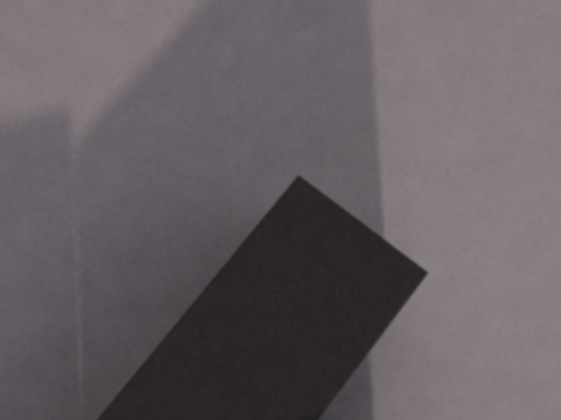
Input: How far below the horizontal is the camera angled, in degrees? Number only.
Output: 74
